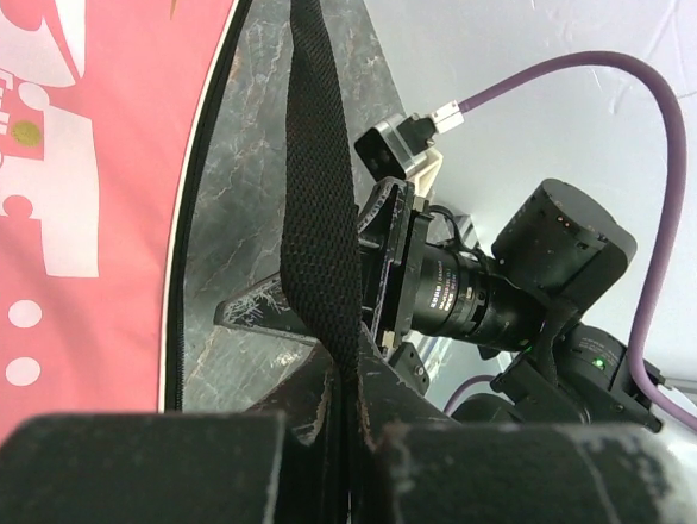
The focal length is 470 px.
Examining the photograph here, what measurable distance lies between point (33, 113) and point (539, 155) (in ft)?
1.52

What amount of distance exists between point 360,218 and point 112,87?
160 millimetres

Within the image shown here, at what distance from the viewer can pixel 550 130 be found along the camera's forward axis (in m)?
0.49

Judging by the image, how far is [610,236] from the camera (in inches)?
9.74

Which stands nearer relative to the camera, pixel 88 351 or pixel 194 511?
pixel 194 511

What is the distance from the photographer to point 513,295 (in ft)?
0.94

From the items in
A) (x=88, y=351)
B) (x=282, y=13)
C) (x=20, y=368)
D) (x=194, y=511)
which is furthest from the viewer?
(x=282, y=13)

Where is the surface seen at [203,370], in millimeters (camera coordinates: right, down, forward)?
(-96, 73, 309)

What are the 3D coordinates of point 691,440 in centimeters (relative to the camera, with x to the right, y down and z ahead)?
(20.3, 10.5, 26.9)

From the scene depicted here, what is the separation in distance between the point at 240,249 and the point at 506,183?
14.05 inches

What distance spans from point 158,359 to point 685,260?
1.774 feet

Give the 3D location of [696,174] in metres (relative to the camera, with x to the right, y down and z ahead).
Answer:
(0.335, -0.084, 0.444)

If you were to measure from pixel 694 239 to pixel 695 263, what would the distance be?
0.03 m

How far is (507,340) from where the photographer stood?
29.7 cm

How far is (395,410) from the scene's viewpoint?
8.2 centimetres

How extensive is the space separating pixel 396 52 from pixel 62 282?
0.38m

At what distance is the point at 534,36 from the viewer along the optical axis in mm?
433

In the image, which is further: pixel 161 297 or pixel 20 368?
pixel 161 297

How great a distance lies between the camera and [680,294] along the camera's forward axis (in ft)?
1.77

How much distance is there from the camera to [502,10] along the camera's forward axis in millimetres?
430

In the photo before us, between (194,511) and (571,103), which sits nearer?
(194,511)

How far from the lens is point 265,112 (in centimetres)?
35.3

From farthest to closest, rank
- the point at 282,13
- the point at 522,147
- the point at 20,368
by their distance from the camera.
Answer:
the point at 522,147 → the point at 282,13 → the point at 20,368
